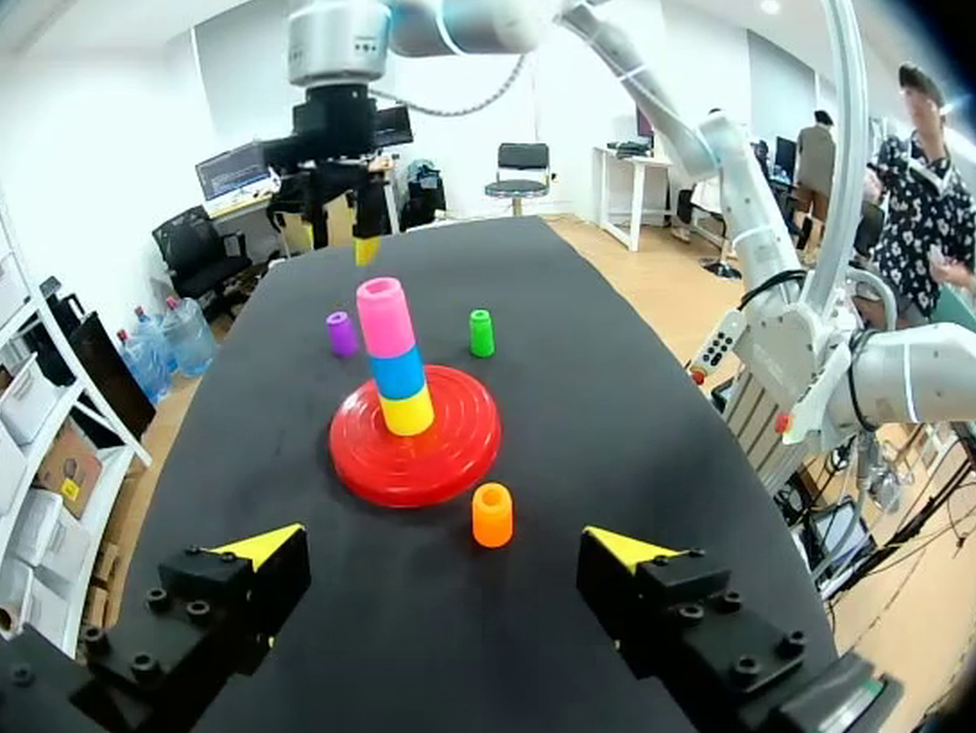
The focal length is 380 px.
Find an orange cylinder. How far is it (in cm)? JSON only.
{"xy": [491, 517], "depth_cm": 25.8}
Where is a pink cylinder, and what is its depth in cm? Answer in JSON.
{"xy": [382, 312], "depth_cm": 27.5}
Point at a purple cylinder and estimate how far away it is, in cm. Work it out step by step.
Pixel: (342, 334)
Edges: (336, 312), (348, 357)
Apparent span = √((348 − 336)² + (357 − 312)²) = 47 px
Actual span ≈ 6.5 cm
Depth = focal length × actual span ÷ apparent span = 380 × 6.5 ÷ 47 = 52.6 cm
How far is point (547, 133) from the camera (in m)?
2.637
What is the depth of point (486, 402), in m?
0.379
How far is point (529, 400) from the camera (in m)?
0.404
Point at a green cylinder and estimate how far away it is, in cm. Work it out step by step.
Pixel: (480, 334)
Edges: (482, 309), (482, 357)
Apparent span = 357 − 309 = 48 px
Actual span ≈ 6.0 cm
Depth = focal length × actual span ÷ apparent span = 380 × 6.0 ÷ 48 = 47.5 cm
